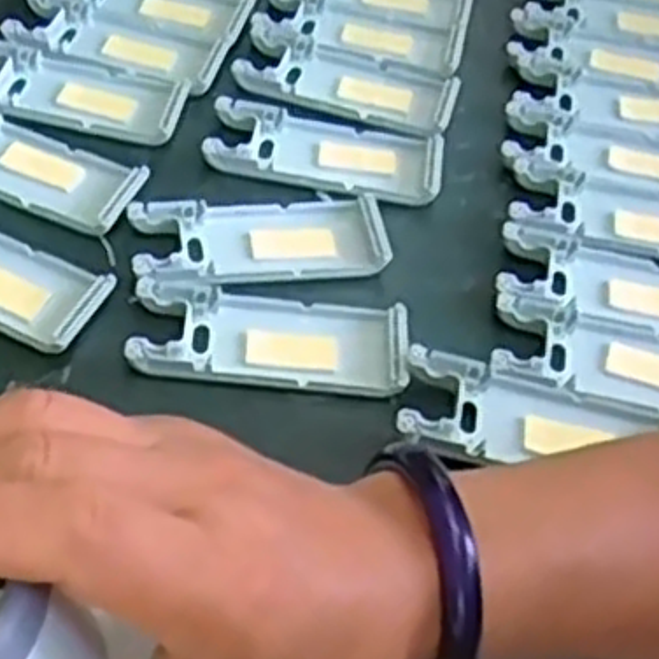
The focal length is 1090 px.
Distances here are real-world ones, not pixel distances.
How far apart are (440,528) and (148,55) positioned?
0.318m

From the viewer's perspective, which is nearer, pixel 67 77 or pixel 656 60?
pixel 67 77

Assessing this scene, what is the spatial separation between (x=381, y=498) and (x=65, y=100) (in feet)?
0.915

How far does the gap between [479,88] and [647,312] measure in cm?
15.0

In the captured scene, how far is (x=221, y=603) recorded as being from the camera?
227 mm

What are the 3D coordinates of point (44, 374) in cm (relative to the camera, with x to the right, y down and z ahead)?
(-10.6, 1.7, 40.2)

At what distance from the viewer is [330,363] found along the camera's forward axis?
0.418m

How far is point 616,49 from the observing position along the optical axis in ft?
1.846

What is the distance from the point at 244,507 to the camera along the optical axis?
9.55 inches

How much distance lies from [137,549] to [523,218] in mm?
294

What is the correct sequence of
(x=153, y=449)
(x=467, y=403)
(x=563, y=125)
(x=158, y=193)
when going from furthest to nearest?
(x=563, y=125) → (x=158, y=193) → (x=467, y=403) → (x=153, y=449)

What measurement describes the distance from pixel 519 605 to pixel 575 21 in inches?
14.72

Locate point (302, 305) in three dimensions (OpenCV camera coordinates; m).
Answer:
(-0.011, -0.010, 0.431)

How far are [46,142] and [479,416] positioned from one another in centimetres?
22.3

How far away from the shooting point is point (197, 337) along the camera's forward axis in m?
0.422

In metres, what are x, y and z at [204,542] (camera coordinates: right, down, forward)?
(-0.026, 0.044, 0.228)

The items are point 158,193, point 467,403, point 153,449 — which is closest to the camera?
point 153,449

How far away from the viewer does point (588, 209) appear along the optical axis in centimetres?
49.0

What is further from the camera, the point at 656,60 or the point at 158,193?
the point at 656,60

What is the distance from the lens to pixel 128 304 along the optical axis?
0.419 meters

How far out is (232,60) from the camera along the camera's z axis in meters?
0.517

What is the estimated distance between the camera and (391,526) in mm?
287
